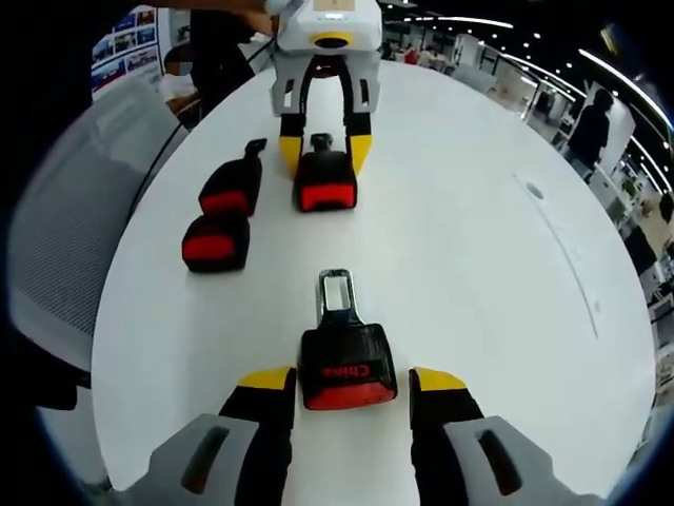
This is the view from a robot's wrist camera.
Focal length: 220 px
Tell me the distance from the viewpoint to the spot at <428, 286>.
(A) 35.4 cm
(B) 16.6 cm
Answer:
(B)
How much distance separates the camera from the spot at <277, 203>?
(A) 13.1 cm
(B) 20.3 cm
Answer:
(B)
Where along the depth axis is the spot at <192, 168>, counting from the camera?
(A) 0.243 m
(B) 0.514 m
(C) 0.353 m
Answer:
(A)
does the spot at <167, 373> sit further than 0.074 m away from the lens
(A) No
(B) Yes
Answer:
(B)
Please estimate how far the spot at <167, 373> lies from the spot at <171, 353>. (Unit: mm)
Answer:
17 mm
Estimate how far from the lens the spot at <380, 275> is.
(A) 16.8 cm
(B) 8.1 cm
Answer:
(A)
